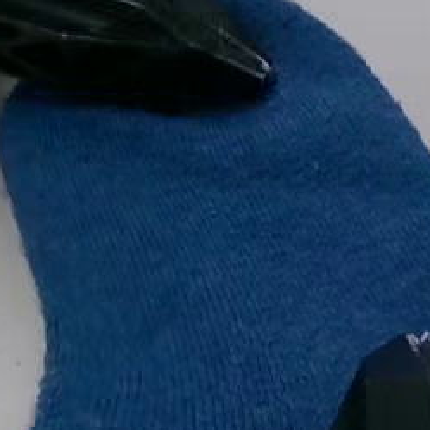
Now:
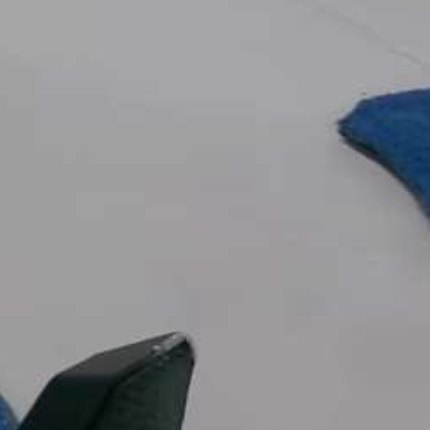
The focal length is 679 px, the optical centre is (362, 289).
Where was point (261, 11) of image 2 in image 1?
out of view
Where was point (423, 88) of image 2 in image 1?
out of view
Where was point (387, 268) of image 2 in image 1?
out of view
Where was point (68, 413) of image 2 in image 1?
on the gripper
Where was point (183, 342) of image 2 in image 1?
on the gripper
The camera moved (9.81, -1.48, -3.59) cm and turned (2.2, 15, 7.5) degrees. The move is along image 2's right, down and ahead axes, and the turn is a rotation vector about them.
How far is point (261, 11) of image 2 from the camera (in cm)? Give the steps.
Same point in image 1: out of view, so can't triangulate
Estimated depth ≈ 29.4 cm
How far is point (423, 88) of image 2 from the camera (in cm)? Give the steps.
Same point in image 1: out of view, so can't triangulate
Estimated depth ≈ 24.7 cm
